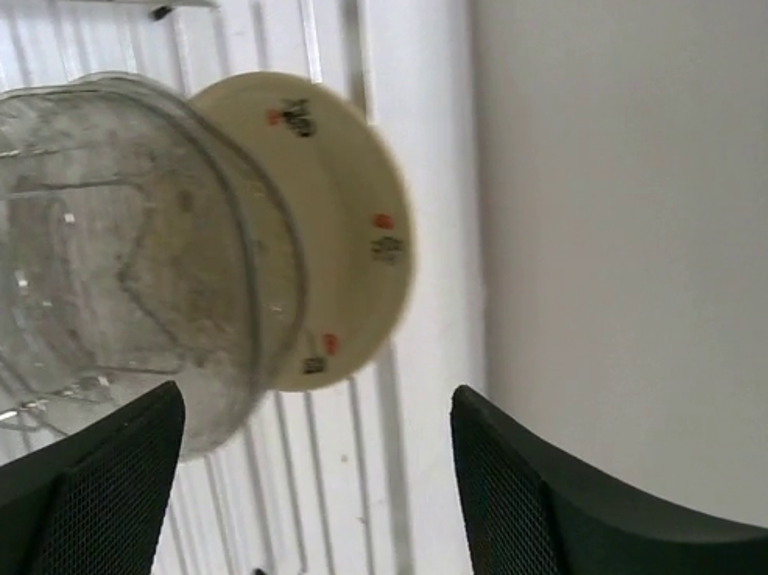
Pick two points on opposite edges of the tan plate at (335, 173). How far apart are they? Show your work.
Real span ≈ 14.0 cm
Opposite edges: (277, 73), (362, 367)
Apparent span = √((362 − 277)² + (367 − 73)²) = 306 px
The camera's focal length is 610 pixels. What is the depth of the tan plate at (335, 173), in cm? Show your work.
Distance = focal length × real span / apparent span = 610 × 14.0 / 306 = 27.9 cm
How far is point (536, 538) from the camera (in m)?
0.083
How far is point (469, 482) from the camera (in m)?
0.124
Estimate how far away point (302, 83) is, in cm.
26.7
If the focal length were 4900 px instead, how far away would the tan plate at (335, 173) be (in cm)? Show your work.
Distance = focal length × real span / apparent span = 4900 × 14.0 / 306 = 224.2 cm
